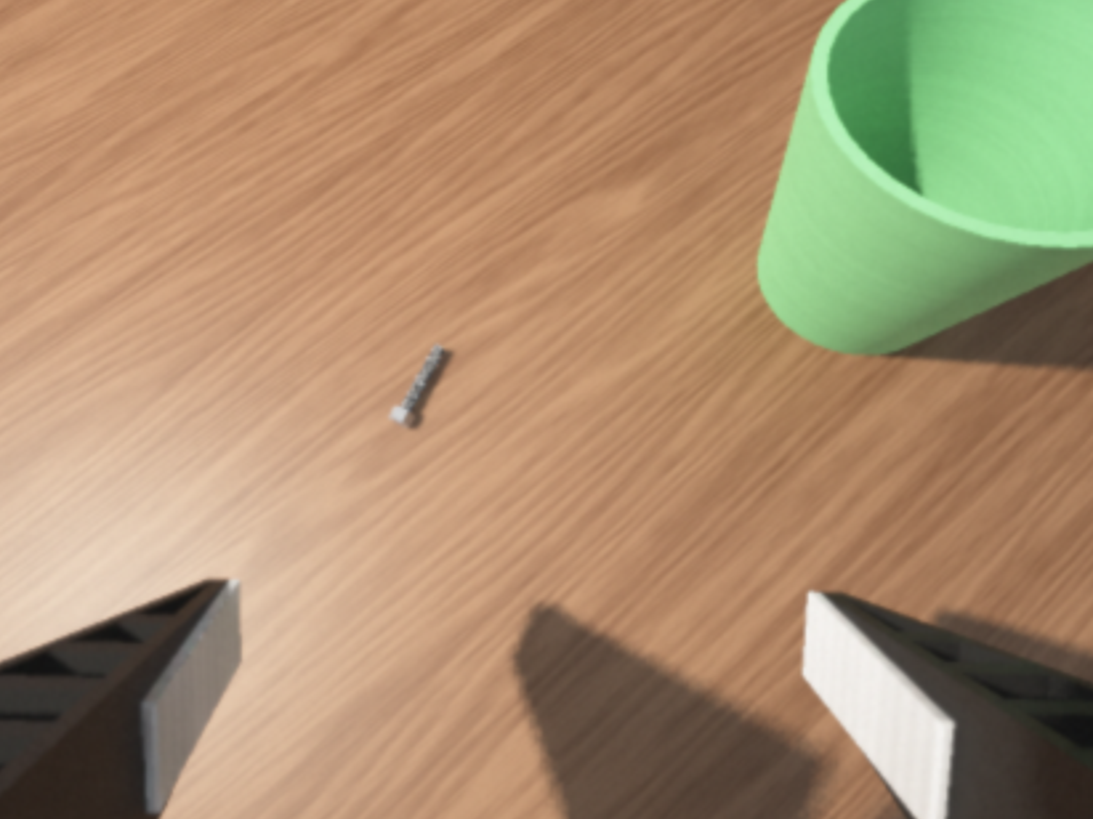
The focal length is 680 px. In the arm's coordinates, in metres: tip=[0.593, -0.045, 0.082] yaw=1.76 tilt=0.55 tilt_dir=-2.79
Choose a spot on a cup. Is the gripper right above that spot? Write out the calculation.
Cup: at (974, 136)
Going straight down, the gripper lands at: (526, 630)
Offset right in the picture ~ 0.118 m
Offset up in the picture ~ 0.118 m
Picture right, in the arm's axes = (cos(yaw), sin(yaw)) = (cos(1.76), sin(1.76)) = (-0.188, 0.982)
Picture up, in the arm's axes = (-sin(yaw), cos(yaw)) = (-0.982, -0.188)
Move = offset right * picture right + offset up * picture up = 0.118 * (-0.188, 0.982) + 0.118 * (-0.982, -0.188) = (-0.138, 0.094) m
Goal = tip + move = (0.593, -0.045) + (-0.138, 0.094) = (0.455, 0.049) m
Distance to move = sqrt((-0.138)**2 + 0.094**2) = 0.167 m
Lined up (within 0.02 m)? 0.167 >= 0.02, so no
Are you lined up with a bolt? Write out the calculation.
Bolt: at (413, 394)
Going straight down, the gripper lands at: (526, 630)
Offset right in the picture ~ -0.032 m
Offset up in the picture ~ 0.062 m
Picture right, in the arm's axes = (cos(yaw), sin(yaw)) = (cos(1.76), sin(1.76)) = (-0.188, 0.982)
Picture up, in the arm's axes = (-sin(yaw), cos(yaw)) = (-0.982, -0.188)
Move = offset right * picture right + offset up * picture up = -0.032 * (-0.188, 0.982) + 0.062 * (-0.982, -0.188) = (-0.055, -0.043) m
Goal = tip + move = (0.593, -0.045) + (-0.055, -0.043) = (0.538, -0.088) m
Distance to move = sqrt((-0.055)**2 + (-0.043)**2) = 0.070 m
Lined up (within 0.02 m)? 0.070 >= 0.02, so no
